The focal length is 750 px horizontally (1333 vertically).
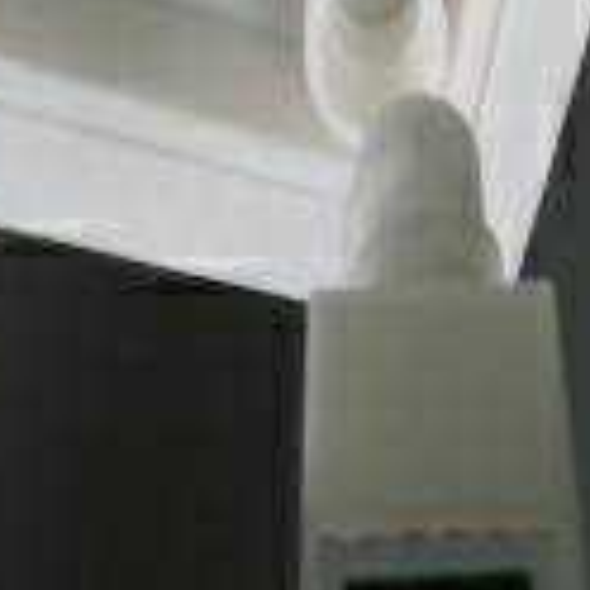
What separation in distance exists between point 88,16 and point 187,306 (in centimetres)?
6.8

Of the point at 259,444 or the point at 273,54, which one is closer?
the point at 273,54

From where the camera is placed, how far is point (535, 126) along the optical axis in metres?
0.178

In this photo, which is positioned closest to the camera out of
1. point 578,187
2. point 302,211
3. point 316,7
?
point 316,7

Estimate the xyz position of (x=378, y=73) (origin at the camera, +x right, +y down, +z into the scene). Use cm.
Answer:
(2.1, -3.1, 18.8)

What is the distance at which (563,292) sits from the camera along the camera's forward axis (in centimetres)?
23.7

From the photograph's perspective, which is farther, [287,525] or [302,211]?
[287,525]

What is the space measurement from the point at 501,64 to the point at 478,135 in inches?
0.48

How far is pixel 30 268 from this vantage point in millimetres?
239

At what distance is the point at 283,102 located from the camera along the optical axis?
191 millimetres

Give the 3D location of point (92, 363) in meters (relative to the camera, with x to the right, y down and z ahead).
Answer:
(-0.065, 0.013, 0.254)

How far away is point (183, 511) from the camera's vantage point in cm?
28.3

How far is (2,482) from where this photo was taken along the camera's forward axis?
0.278m

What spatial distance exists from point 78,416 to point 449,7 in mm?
150

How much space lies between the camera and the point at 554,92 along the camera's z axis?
6.85 inches

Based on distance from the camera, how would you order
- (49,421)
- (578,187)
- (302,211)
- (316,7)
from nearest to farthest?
(316,7) → (302,211) → (578,187) → (49,421)

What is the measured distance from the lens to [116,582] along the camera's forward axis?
11.81 inches

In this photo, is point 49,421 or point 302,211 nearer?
point 302,211

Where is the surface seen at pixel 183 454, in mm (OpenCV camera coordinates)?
(-39, 32, 271)

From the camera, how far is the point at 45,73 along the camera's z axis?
0.592 ft

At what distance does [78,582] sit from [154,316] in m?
0.089

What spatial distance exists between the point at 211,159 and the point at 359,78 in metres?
0.038
